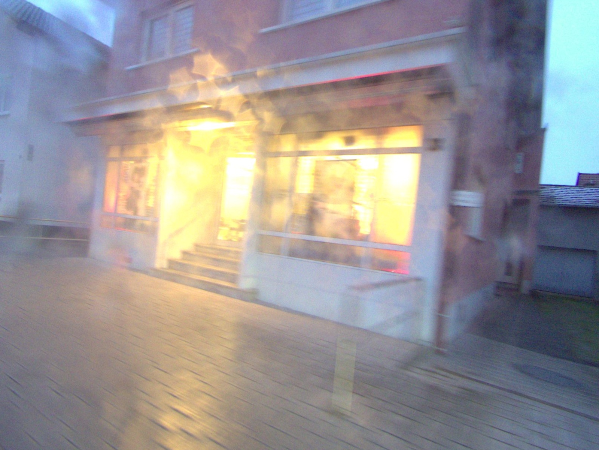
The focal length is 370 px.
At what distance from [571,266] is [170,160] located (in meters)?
18.0

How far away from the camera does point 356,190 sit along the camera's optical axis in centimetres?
572

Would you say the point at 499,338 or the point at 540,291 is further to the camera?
the point at 540,291

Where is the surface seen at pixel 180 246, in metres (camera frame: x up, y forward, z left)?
(-0.47, 8.04, 2.64)

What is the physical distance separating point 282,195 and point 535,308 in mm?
10464

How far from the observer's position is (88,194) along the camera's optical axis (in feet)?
44.9

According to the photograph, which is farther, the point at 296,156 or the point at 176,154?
the point at 176,154

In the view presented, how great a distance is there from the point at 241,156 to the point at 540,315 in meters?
9.85

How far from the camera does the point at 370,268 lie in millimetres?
5482

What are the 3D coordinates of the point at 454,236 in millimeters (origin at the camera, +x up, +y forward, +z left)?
(-151, 5082, -2092)

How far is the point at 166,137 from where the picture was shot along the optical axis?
26.4 feet

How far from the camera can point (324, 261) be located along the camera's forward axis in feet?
19.3

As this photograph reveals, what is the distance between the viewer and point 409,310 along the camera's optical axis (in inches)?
201

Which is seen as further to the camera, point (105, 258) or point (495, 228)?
point (495, 228)

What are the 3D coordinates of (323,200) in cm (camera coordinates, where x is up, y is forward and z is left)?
(38, 606, -38)

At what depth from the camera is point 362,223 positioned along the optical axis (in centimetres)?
596

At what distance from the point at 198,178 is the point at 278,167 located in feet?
8.35

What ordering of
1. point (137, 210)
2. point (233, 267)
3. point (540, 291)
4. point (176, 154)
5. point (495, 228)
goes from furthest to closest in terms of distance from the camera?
point (540, 291) > point (495, 228) > point (137, 210) > point (176, 154) > point (233, 267)

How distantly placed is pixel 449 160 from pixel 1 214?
14.0m

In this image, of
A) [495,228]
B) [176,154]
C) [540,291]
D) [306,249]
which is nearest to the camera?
[306,249]

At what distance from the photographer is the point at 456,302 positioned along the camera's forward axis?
638 centimetres

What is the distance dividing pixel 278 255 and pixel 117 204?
5093 millimetres

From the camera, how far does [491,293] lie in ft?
39.0
